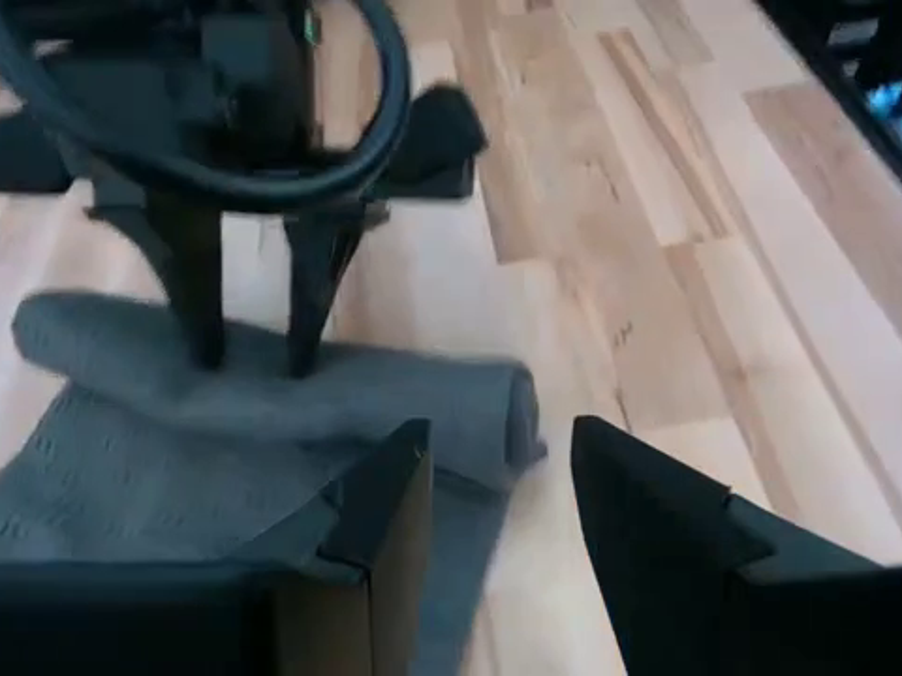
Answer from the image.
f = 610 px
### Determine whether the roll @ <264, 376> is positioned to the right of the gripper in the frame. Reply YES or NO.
NO

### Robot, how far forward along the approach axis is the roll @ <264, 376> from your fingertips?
0.136 metres from the fingertips.

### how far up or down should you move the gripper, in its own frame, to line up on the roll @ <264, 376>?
The gripper should go 0.044 metres down.

